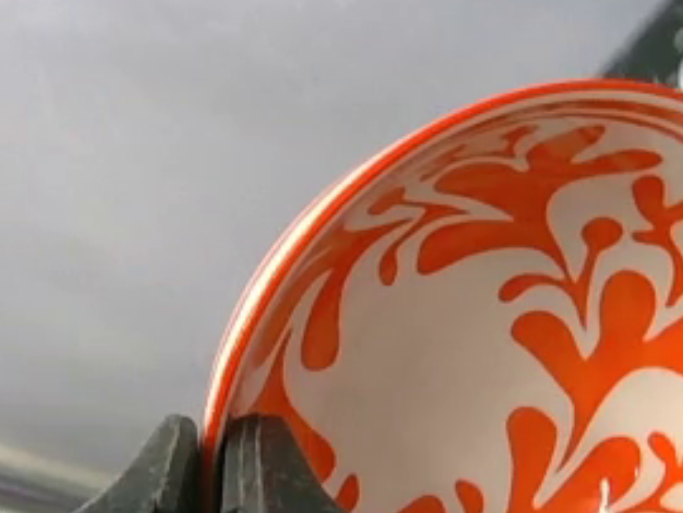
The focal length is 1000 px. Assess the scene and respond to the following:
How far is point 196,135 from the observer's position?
0.684 metres

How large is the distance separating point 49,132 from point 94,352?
22.6 cm

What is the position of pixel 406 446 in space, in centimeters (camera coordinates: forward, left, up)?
(17.7, -1.1, -3.4)

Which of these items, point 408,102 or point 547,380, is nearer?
point 547,380

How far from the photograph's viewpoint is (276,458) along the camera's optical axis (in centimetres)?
11.8

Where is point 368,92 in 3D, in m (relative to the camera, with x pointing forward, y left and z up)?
(0.669, -0.017, 0.108)

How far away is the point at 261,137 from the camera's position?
0.689m

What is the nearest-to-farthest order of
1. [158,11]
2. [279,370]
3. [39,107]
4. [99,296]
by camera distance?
[279,370] → [158,11] → [39,107] → [99,296]

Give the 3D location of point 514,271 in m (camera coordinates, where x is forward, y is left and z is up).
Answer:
(0.176, -0.030, -0.003)

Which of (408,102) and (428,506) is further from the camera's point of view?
(408,102)

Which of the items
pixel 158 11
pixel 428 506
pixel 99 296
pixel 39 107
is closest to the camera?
pixel 428 506

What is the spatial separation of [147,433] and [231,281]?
19.4cm

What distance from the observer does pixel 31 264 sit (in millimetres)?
756

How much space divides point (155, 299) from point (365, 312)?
641mm

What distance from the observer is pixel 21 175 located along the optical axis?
69.8 cm

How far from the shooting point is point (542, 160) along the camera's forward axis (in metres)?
0.167

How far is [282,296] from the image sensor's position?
142 mm

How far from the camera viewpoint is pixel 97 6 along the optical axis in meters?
0.614

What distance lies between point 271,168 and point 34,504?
40.5cm

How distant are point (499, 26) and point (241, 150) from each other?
0.624 ft

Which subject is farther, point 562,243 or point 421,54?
point 421,54

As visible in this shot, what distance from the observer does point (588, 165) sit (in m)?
0.169

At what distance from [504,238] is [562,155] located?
1.7 cm
